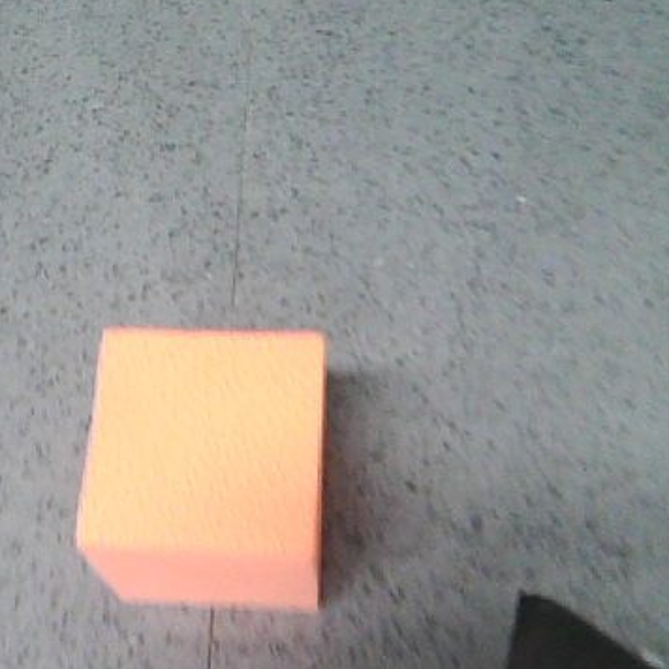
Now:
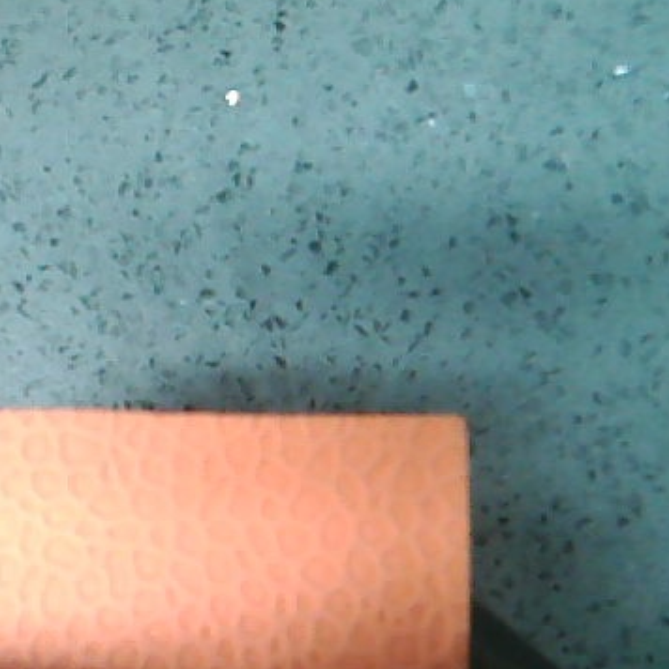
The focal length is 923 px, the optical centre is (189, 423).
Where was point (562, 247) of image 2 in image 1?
out of view
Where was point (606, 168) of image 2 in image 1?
out of view
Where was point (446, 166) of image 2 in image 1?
out of view
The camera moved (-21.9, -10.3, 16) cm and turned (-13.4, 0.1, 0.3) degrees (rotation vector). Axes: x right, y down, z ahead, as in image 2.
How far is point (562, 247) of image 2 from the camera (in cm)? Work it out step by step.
In image 1: out of view, so can't triangulate
Depth ≈ 17.2 cm
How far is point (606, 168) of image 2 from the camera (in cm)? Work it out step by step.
In image 1: out of view, so can't triangulate
Depth ≈ 17.3 cm
